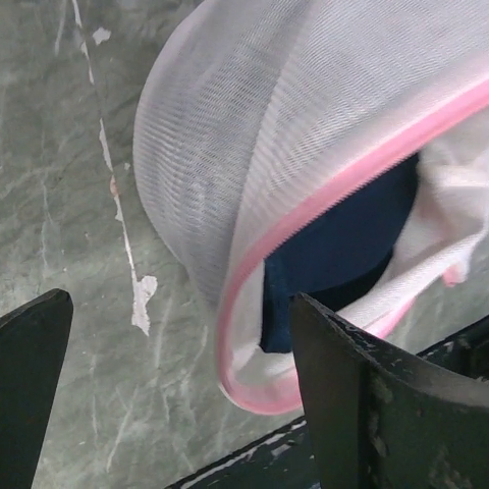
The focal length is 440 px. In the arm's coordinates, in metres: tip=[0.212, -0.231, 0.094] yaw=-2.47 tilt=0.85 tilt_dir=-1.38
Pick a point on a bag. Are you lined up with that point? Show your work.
Bag: pixel (304, 91)
Going straight down, the gripper lands at: (106, 257)
Error right in the picture ~ 0.031 m
Error up in the picture ~ 0.067 m
Picture right, in the arm's axes = (cos(yaw), sin(yaw)) = (cos(-2.47), sin(-2.47)) = (-0.783, -0.622)
Picture up, in the arm's axes = (-sin(yaw), cos(yaw)) = (0.622, -0.783)
Move = error right * picture right + error up * picture up = 0.031 * (-0.783, -0.622) + 0.067 * (0.622, -0.783) = (0.017, -0.072) m
New position = tip + move = (0.212, -0.231) + (0.017, -0.072) = (0.229, -0.303) m
Distance to move = sqrt(0.017**2 + (-0.072)**2) = 0.074 m
Lined up (within 0.02 m)? 0.074 >= 0.02, so no
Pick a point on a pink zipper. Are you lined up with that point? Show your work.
Pink zipper: pixel (268, 399)
Going straight down, the gripper lands at: (106, 257)
Error right in the picture ~ 0.040 m
Error up in the picture ~ -0.046 m
Picture right, in the arm's axes = (cos(yaw), sin(yaw)) = (cos(-2.47), sin(-2.47)) = (-0.783, -0.622)
Picture up, in the arm's axes = (-sin(yaw), cos(yaw)) = (0.622, -0.783)
Move = error right * picture right + error up * picture up = 0.040 * (-0.783, -0.622) + (-0.046) * (0.622, -0.783) = (-0.060, 0.011) m
New position = tip + move = (0.212, -0.231) + (-0.060, 0.011) = (0.152, -0.220) m
Distance to move = sqrt((-0.060)**2 + 0.011**2) = 0.061 m
Lined up (within 0.02 m)? 0.061 >= 0.02, so no
